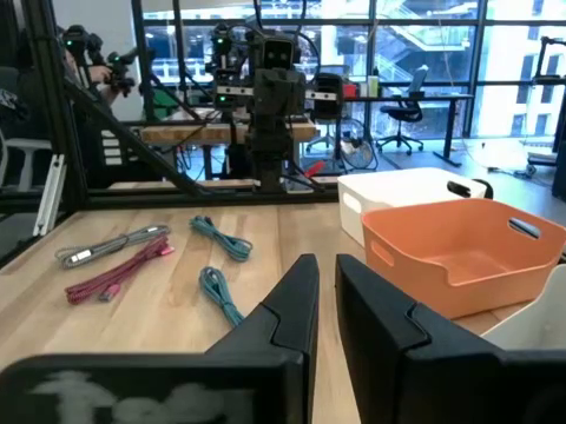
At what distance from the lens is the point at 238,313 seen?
1.301 feet

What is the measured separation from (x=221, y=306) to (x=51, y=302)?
19.5 centimetres

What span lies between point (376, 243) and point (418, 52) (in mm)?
4690

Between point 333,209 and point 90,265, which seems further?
point 333,209

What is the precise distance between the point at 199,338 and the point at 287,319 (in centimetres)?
33.0

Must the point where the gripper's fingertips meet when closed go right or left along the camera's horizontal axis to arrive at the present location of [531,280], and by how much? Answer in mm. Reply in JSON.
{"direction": "right", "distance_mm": 245}

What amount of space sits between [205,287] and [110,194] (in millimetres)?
418

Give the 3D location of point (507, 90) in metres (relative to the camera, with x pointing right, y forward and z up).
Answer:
(2.773, 4.578, 1.506)

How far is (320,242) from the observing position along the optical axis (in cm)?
57.4

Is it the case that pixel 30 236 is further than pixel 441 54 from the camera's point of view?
No

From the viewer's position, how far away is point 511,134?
15.622 ft

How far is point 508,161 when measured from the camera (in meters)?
4.352

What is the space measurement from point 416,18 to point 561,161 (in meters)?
2.248

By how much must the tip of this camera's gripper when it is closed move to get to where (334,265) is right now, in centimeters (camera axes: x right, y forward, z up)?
(5.3, 39.5, -5.3)

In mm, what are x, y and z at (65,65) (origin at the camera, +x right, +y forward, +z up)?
(-360, 643, 243)

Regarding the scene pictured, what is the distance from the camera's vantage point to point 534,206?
3.149 meters

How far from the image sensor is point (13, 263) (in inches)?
20.85

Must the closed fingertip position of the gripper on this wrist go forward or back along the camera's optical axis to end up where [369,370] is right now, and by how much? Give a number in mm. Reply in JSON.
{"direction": "back", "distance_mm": 33}

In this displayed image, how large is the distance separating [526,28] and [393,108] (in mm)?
1774

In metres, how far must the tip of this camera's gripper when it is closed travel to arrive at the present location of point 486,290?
0.329

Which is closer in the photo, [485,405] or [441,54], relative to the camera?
[485,405]

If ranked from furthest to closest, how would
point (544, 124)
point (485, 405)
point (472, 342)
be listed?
1. point (544, 124)
2. point (472, 342)
3. point (485, 405)

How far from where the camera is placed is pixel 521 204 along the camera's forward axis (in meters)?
3.225

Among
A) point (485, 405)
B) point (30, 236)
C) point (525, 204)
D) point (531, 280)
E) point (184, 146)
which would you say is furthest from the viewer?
point (525, 204)

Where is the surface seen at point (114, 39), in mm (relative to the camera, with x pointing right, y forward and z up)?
(-1349, 3110, 1391)

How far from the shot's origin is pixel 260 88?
1.740 feet

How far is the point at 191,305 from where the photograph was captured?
16.70 inches
